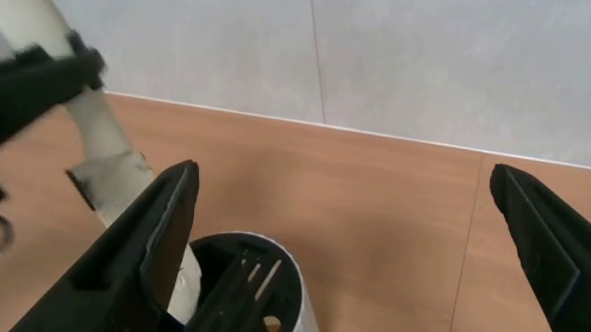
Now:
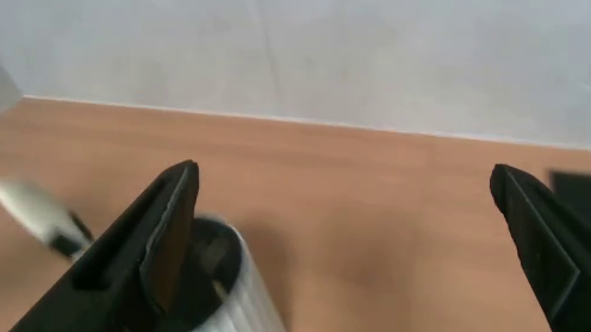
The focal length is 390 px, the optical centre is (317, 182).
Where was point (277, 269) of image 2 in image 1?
[317, 285]
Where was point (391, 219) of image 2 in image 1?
[437, 240]
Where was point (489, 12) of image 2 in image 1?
[557, 28]
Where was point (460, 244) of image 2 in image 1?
[511, 274]
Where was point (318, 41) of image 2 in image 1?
[369, 48]
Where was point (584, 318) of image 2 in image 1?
on the gripper
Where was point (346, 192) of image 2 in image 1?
[389, 207]
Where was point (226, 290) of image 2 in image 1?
[282, 325]
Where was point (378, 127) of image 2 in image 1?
[423, 140]
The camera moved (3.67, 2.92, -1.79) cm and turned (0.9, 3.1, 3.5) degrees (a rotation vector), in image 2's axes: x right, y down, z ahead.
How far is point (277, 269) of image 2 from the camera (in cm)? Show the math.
Same point in image 1: (317, 285)
Lens distortion: small
Without the rotation = (317, 285) rotated by (-0.9, -3.1, -3.5) degrees = (302, 292)
Parallax in x = 302 − 277 = 25 px
Pixels from centre = 302 − 317 = -15 px
Depth = (focal length × move right − pixels from centre × move ahead) ÷ parallax = (390 × 3.67 − (-15) × (-1.79)) ÷ 25 = (1431.3 − 26.85) ÷ 25 = 1404.45 ÷ 25 = 56.2 cm
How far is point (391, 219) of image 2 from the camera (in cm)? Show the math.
Same point in image 1: (437, 240)
Lens distortion: small
Without the rotation = (437, 240) rotated by (-0.9, -3.1, -3.5) degrees = (418, 239)
Parallax in x = 418 − 391 = 27 px
Pixels from centre = 418 − 317 = 101 px
Depth = (focal length × move right − pixels from centre × move ahead) ÷ parallax = (390 × 3.67 − 101 × (-1.79)) ÷ 27 = (1431.3 − (-180.79)) ÷ 27 = 1612.09 ÷ 27 = 59.7 cm
